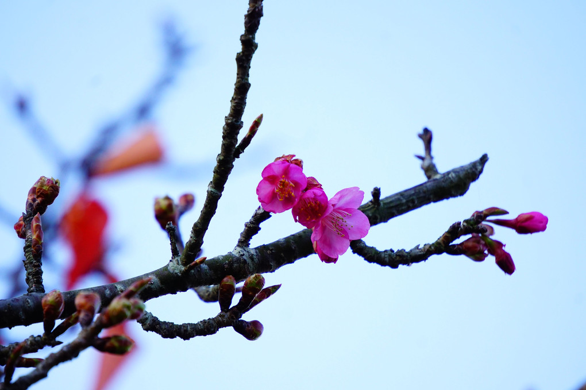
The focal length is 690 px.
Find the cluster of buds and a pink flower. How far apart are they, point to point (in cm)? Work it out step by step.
Cluster of buds: pixel (494, 246), depth ≈ 22.6 cm
Pink flower: pixel (340, 225), depth ≈ 22.3 cm
Offset in the image plane ≈ 5.1 cm
Depth offset = 22.6 − 22.3 = 0.3 cm
Distance = √(offset in the image plane² + depth offset²) = √(5.1² + 0.3²) = 5.1 cm
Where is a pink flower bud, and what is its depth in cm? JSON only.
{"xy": [525, 222], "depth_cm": 23.2}
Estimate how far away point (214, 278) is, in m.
0.204
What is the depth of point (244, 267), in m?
0.209
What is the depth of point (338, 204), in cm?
22.6
